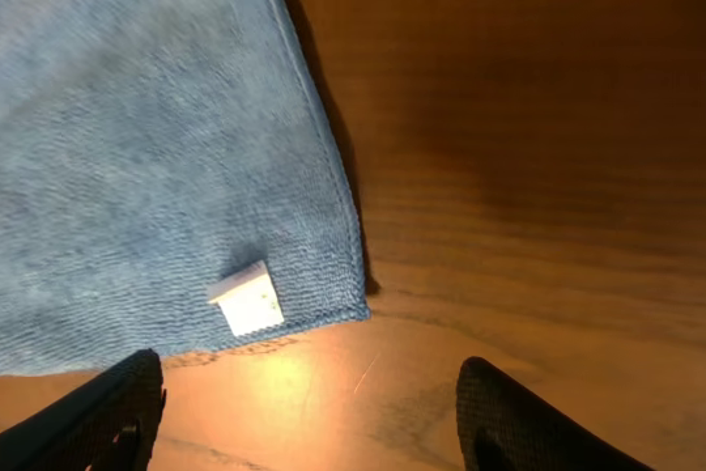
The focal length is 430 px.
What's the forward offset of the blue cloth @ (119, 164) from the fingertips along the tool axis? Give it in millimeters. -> About 79 mm.
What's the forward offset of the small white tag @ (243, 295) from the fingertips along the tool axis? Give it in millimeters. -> About 60 mm.
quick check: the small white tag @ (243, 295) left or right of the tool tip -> Left.
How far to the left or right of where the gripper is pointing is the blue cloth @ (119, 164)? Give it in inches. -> 2.7 in to the left.
